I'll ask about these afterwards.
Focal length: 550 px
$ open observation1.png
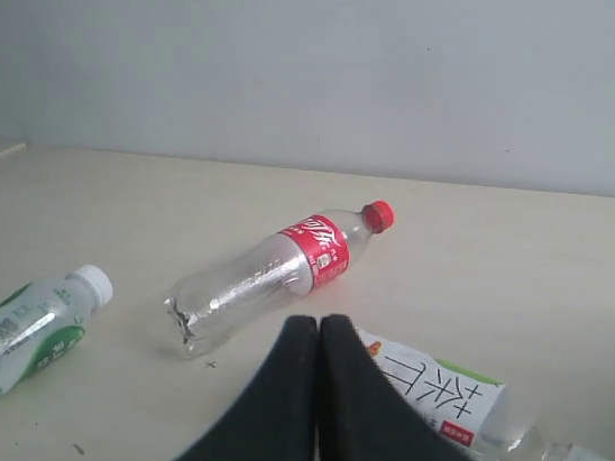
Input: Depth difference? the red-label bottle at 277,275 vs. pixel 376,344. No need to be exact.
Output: 5 inches
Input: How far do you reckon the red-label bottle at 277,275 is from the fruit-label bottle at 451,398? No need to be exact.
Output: 8 inches
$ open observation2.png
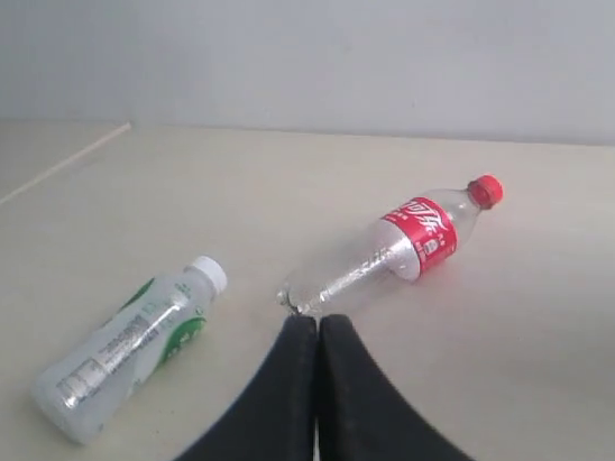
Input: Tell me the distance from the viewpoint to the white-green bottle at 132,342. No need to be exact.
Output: 18 inches
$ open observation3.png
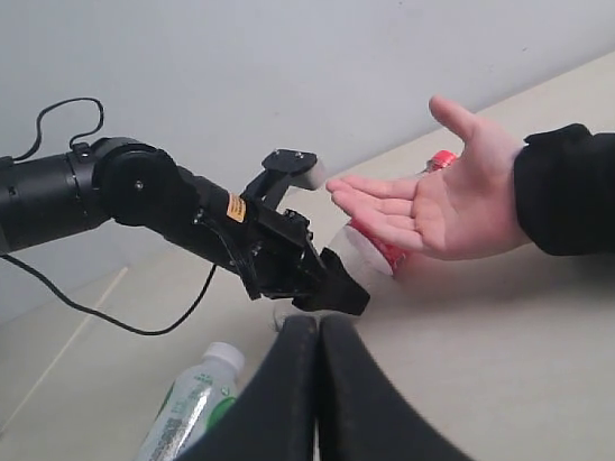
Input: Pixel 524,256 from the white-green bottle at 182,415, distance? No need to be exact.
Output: 12 inches
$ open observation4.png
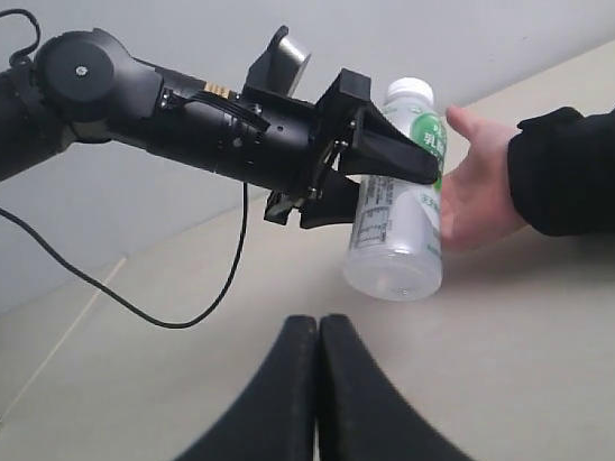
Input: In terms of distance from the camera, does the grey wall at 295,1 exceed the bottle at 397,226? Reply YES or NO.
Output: YES
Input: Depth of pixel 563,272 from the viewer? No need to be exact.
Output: 16 inches
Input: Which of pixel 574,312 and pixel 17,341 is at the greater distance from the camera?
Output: Pixel 17,341
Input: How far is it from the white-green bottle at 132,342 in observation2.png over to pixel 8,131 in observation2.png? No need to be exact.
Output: 37 inches
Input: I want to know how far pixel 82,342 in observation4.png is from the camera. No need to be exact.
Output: 36 inches
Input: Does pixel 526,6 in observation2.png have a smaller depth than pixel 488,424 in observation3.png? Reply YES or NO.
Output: NO
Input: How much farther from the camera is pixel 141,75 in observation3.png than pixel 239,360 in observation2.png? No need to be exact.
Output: 12 inches
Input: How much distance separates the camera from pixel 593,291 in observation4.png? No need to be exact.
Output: 15 inches
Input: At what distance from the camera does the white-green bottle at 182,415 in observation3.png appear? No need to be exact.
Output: 19 inches
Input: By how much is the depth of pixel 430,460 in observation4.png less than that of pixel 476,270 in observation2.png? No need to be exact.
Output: 17 inches
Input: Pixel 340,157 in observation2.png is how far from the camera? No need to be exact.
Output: 29 inches
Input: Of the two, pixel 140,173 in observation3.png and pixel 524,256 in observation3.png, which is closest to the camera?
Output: Pixel 140,173 in observation3.png
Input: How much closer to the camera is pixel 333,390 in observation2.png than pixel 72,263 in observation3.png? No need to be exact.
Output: 42 inches
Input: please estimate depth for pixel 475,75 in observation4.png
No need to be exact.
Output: 26 inches
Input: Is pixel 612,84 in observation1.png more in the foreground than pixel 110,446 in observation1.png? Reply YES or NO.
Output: NO
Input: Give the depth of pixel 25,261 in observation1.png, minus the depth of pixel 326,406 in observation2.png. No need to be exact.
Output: 21 inches
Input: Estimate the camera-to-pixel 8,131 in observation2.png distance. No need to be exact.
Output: 47 inches
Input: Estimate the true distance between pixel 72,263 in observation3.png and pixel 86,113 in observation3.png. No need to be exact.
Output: 16 inches
